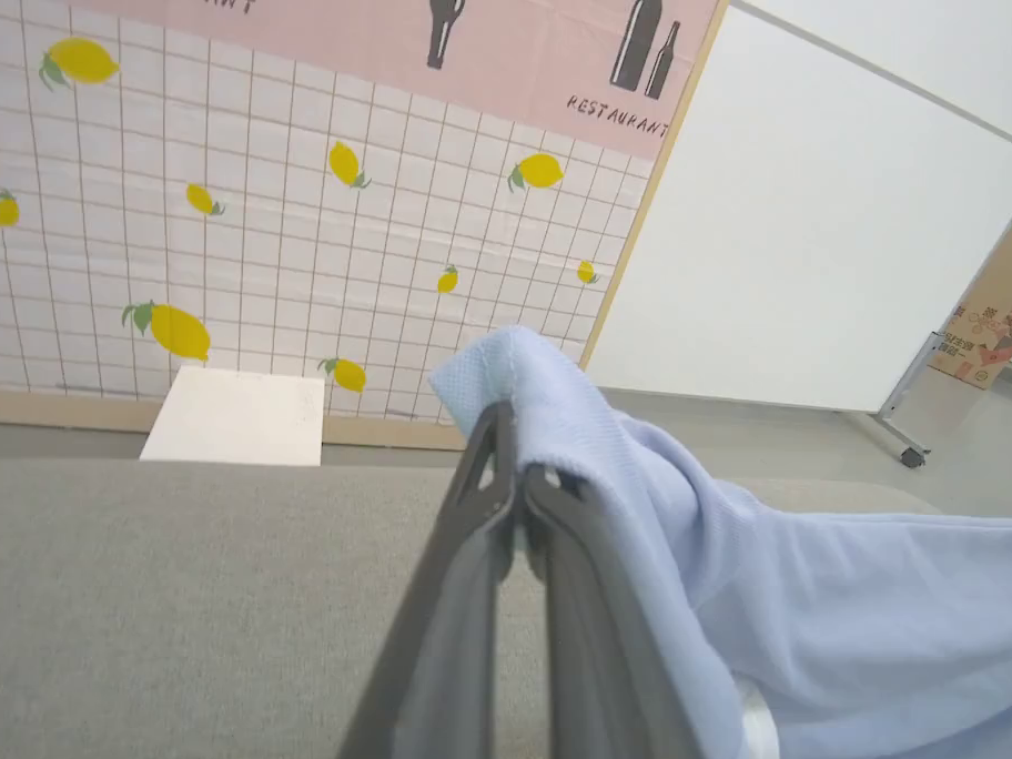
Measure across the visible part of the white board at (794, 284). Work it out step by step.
Physical span ≈ 72.7 cm
Endpoints: (742, 398), (888, 81)
Span in the image = √((888 - 742)² + (398 - 81)²) = 349 px
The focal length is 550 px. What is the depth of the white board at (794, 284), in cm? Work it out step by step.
Distance = focal length · physical span / span in the image = 550 · 72.7 / 349 = 114.6 cm
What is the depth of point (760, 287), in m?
1.20
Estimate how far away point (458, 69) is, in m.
0.68
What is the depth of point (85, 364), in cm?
76.6
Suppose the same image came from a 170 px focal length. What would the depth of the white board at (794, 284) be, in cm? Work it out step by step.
Distance = focal length · physical span / span in the image = 170 · 72.7 / 349 = 35.4 cm
